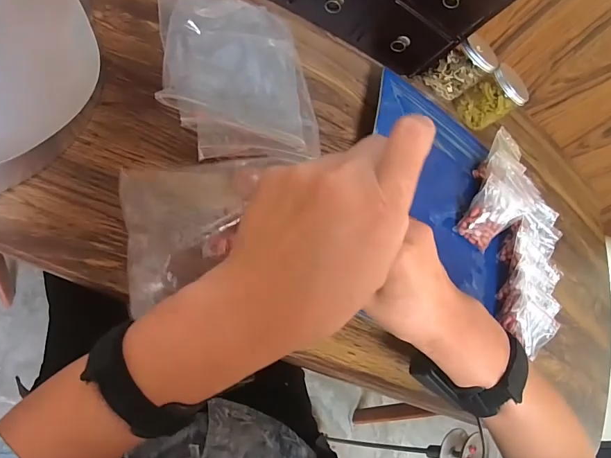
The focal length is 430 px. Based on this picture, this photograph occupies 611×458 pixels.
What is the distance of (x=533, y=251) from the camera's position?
1.572 ft

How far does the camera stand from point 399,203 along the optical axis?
7.21 inches

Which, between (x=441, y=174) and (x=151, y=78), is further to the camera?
(x=441, y=174)

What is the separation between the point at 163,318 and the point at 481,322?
215 millimetres

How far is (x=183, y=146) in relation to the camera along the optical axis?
13.92 inches

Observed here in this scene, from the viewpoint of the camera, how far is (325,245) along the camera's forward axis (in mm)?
183

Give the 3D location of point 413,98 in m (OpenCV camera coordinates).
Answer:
(0.137, -0.164, 0.506)

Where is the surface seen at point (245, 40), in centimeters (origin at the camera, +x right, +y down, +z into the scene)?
(-5.5, -20.4, 42.2)

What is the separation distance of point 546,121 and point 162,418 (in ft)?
3.154

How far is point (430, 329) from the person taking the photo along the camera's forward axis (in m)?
0.273

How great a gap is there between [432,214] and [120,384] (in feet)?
1.443

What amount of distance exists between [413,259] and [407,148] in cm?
8.1

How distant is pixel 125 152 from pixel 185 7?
0.184m

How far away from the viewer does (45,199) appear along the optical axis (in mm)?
280

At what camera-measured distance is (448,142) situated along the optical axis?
528 millimetres

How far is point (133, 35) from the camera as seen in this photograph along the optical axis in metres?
0.365

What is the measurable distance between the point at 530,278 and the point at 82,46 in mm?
520

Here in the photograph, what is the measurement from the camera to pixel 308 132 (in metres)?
0.408

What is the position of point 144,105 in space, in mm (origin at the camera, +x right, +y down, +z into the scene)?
(-135, -113, 345)
